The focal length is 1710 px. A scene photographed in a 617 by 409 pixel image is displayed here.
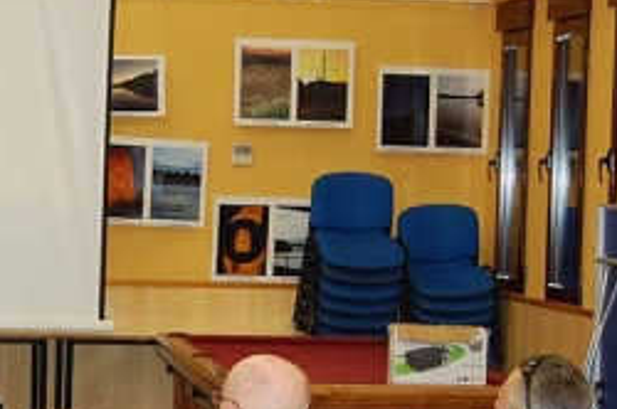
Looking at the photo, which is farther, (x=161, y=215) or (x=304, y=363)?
(x=161, y=215)

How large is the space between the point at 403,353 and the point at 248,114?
10.9 feet

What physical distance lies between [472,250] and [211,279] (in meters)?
1.49

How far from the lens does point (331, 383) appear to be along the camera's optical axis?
6748mm

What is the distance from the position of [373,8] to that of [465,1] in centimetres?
55

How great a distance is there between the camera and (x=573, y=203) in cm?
895

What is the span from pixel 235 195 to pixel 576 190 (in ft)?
6.44

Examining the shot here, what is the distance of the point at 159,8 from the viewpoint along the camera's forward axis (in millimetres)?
9693

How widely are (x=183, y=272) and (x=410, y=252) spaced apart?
1314 mm

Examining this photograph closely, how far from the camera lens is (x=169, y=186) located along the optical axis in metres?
9.65

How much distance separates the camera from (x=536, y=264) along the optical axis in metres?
9.35

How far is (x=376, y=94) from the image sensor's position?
9.95 meters

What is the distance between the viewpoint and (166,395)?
31.4 feet

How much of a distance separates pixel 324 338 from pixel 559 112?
6.20 feet

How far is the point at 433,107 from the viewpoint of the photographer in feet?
32.8

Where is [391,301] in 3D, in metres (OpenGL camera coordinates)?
(0.44, -0.52, -9.15)

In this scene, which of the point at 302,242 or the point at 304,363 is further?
the point at 302,242

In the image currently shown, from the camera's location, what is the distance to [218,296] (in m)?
9.72

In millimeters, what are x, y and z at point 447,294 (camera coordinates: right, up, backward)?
(741, -482, -9173)

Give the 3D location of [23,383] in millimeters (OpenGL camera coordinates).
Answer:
(-1587, -997, -9398)
